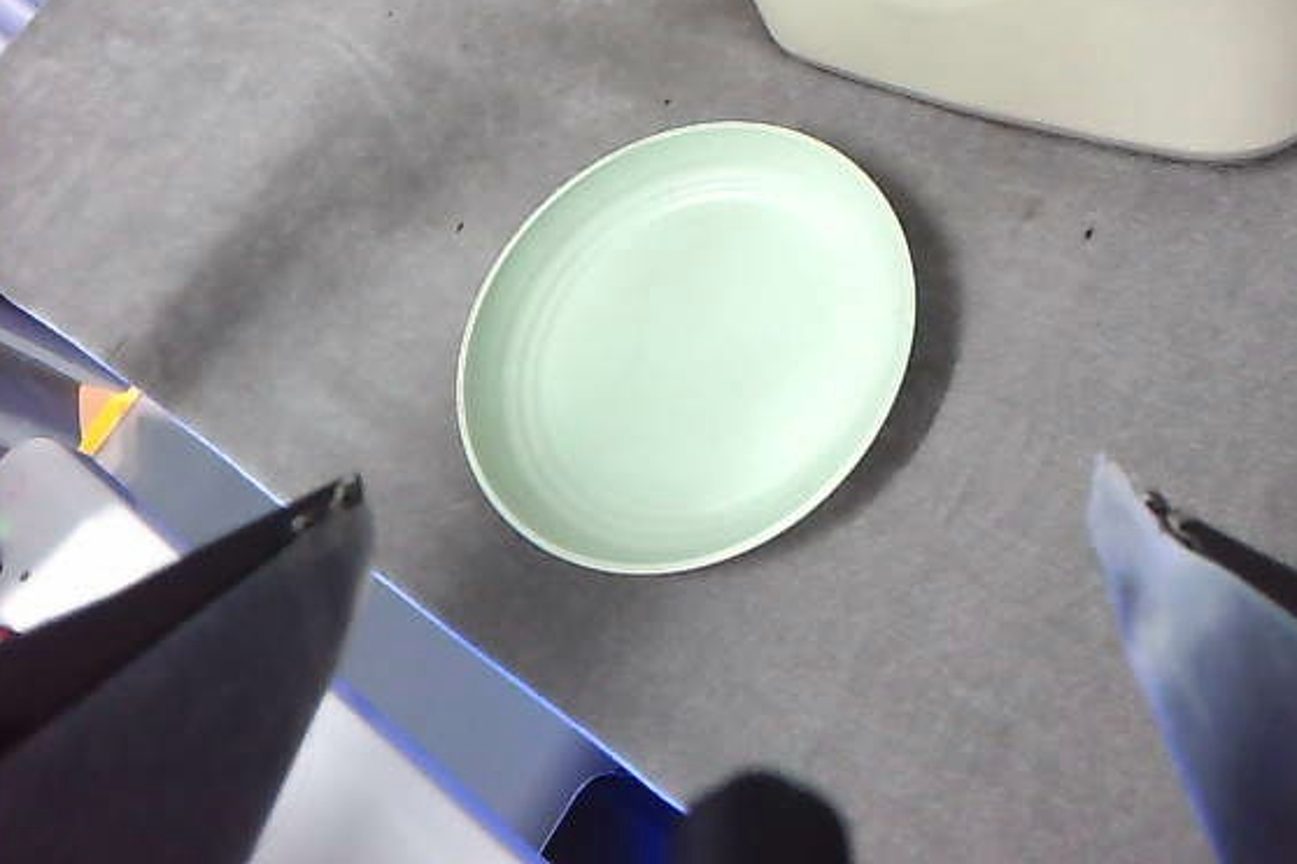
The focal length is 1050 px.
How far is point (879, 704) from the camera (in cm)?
35.4
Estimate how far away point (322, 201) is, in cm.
56.8
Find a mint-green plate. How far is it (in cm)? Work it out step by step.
Pixel: (685, 350)
Edge pixels: (511, 523), (862, 172)
Apparent size = sqrt((862 - 511)^2 + (523 - 172)^2) = 496 px
True size ≈ 19.7 cm
Depth = focal length * true size / apparent size = 1050 * 19.7 / 496 = 41.7 cm
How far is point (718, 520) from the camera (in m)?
0.40
